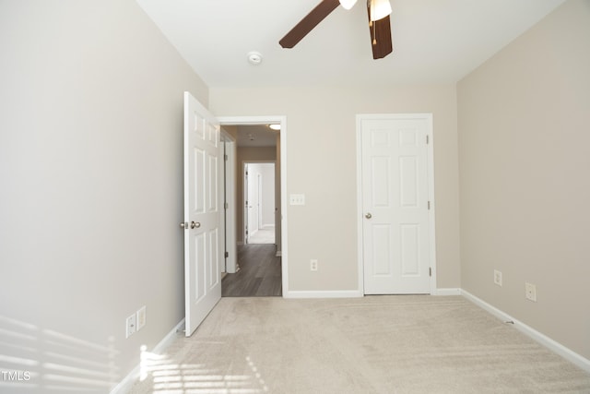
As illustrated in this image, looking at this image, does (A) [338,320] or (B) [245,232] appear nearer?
(A) [338,320]

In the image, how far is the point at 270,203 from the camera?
11148 mm

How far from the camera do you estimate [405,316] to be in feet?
7.93

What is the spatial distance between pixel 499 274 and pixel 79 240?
10.2ft

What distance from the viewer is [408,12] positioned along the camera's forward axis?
5.87 feet

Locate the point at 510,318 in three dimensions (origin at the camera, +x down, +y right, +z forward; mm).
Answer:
(1037, 1834, 2230)

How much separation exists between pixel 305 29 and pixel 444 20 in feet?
3.71

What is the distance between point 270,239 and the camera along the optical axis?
25.6 ft

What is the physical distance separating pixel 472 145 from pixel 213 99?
111 inches

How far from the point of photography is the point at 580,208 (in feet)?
5.47

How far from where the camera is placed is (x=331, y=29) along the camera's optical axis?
1961 mm

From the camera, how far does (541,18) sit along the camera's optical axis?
74.6 inches

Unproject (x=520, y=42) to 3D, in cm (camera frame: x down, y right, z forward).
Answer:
(-123, 180, 209)

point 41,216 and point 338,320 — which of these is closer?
point 41,216

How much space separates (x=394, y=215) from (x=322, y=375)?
1.87m

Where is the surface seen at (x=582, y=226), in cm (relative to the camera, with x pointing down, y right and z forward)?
(19, 182, 166)

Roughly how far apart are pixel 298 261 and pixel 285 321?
73 centimetres

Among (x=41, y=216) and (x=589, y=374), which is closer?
(x=41, y=216)

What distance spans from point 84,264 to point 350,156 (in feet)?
8.16

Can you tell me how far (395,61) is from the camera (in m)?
2.44

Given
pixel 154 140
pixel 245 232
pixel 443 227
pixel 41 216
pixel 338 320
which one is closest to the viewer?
pixel 41 216

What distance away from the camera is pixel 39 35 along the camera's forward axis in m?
1.04

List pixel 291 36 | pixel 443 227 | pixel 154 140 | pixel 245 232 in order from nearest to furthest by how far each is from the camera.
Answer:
pixel 291 36
pixel 154 140
pixel 443 227
pixel 245 232
